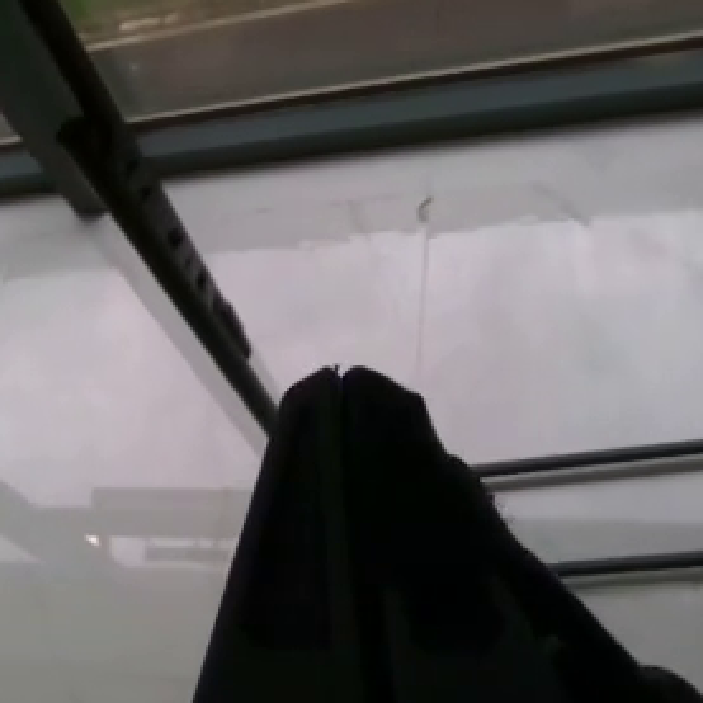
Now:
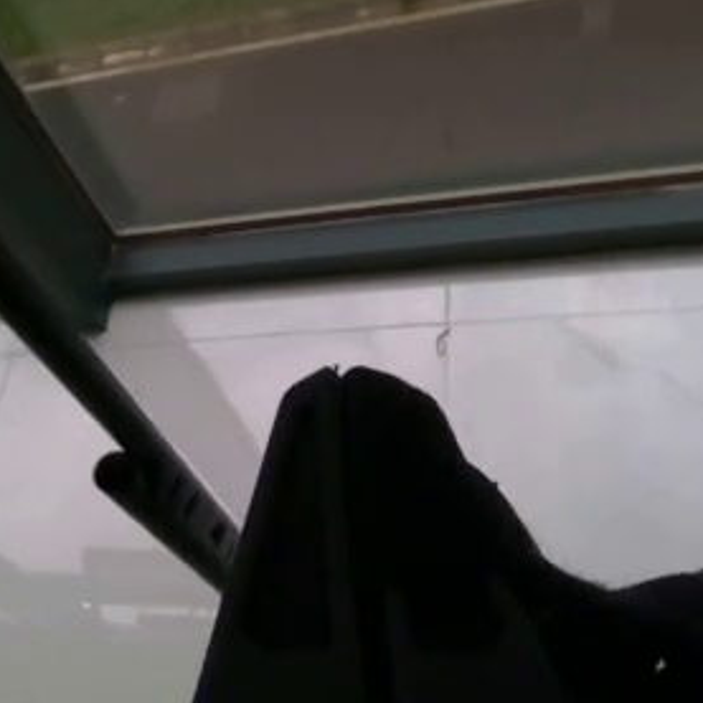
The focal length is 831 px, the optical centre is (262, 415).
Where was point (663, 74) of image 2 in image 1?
out of view
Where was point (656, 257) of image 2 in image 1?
[632, 127]
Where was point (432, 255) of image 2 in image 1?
[417, 131]
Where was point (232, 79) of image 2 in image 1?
out of view
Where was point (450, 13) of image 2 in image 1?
out of view
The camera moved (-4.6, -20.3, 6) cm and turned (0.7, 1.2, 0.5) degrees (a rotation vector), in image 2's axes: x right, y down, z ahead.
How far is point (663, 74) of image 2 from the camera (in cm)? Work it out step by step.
Match in image 1: out of view, so can't triangulate
Estimated depth: about 109.6 cm
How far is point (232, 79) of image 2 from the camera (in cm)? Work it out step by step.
Match in image 1: out of view, so can't triangulate
Estimated depth: about 118.7 cm
